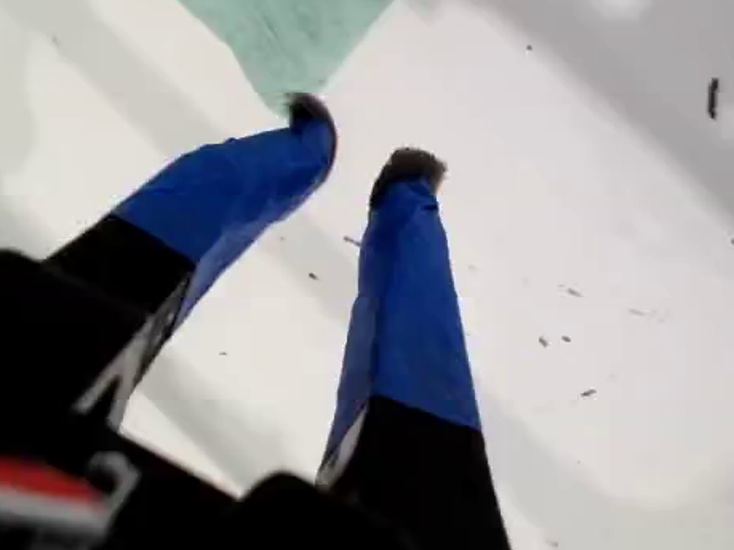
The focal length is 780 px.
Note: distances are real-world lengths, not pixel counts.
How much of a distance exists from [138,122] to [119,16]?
0.152ft

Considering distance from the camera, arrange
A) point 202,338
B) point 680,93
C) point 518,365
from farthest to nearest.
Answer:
point 202,338, point 518,365, point 680,93

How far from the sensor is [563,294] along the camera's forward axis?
0.881 ft

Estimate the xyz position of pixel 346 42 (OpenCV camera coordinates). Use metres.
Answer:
(-0.007, -0.076, 0.253)

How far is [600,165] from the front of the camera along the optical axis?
0.235 meters

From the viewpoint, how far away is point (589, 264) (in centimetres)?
25.6

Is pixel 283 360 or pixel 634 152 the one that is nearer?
pixel 634 152

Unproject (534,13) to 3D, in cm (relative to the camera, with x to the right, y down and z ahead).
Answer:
(4.7, -7.4, 21.9)

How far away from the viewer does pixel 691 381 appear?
0.262 metres

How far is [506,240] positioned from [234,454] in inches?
9.95

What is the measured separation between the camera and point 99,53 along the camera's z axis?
0.325m

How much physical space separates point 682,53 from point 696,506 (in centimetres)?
17.0

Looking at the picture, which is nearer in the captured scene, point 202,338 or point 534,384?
point 534,384

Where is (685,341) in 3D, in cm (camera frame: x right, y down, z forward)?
(10.3, 2.1, 25.5)

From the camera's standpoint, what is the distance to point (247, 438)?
437 millimetres

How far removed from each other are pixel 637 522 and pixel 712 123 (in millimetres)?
170

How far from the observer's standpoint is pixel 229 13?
0.856ft

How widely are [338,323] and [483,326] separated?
2.84 inches

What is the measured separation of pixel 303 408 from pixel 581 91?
22.6cm

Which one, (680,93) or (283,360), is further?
(283,360)

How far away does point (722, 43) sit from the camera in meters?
0.199

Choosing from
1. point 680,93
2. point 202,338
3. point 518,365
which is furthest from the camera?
point 202,338

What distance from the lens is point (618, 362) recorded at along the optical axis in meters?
0.273
